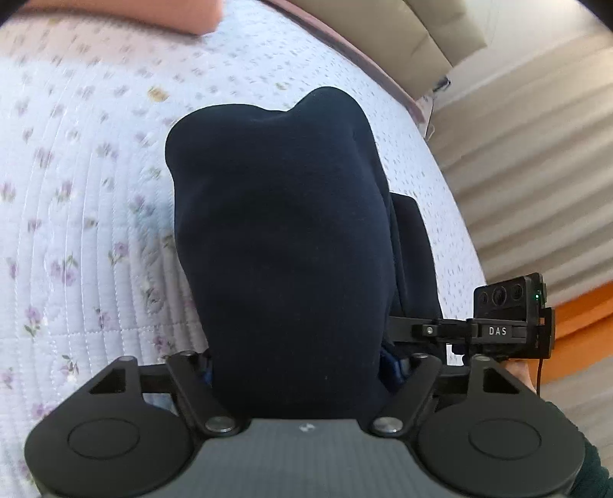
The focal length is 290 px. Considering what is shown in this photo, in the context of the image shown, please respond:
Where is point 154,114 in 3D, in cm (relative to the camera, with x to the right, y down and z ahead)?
(-13.1, -13.6, 19.5)

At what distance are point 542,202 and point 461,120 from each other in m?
0.72

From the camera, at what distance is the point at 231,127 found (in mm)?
104

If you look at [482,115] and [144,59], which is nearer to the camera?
[144,59]

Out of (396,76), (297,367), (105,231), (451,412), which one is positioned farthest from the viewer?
(396,76)

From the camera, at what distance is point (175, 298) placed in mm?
161

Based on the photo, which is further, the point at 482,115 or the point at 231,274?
the point at 482,115

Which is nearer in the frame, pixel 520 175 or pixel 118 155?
pixel 118 155

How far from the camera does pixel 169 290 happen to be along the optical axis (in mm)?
160

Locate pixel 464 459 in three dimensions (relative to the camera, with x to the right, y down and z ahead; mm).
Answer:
(33, 40, 44)

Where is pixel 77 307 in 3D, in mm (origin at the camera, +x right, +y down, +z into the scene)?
(-122, 19, 115)

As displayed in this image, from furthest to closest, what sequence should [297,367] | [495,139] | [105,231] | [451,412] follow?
[495,139]
[105,231]
[297,367]
[451,412]

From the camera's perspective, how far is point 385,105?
83.7 centimetres

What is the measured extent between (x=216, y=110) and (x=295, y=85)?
384 mm

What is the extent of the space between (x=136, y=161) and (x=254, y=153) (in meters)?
0.13

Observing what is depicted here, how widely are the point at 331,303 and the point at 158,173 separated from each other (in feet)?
0.54

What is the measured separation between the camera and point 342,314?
0.10 metres

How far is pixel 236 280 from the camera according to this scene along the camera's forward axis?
0.10m

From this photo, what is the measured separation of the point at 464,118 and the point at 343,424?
195.4cm

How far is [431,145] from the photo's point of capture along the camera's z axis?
5.225 ft

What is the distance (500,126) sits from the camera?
125.3cm

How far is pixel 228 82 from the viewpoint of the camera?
28.5cm

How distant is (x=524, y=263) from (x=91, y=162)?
167.8cm
